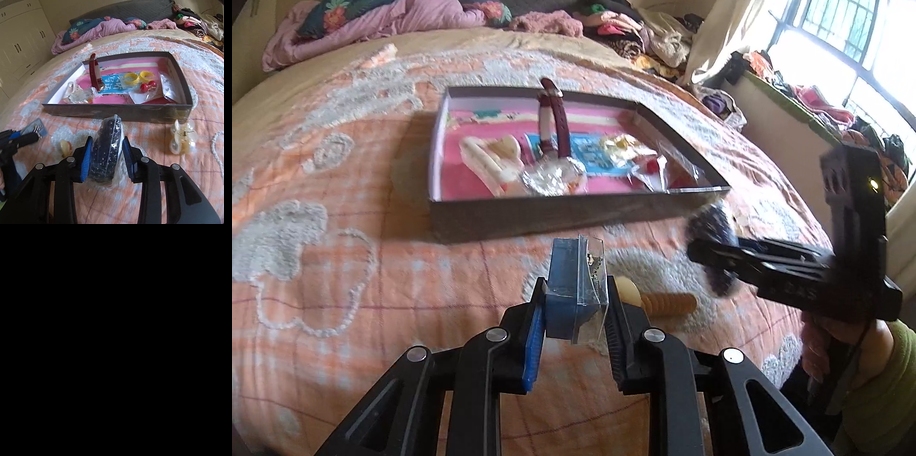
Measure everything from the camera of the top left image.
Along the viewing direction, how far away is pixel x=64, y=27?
70.1 inches

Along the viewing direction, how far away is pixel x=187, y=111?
4.5 inches

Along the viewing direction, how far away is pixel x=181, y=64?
9.5 inches

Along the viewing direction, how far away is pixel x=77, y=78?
13.1 inches

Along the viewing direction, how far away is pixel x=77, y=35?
45.2 inches

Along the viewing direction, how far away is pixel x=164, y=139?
5.3 inches

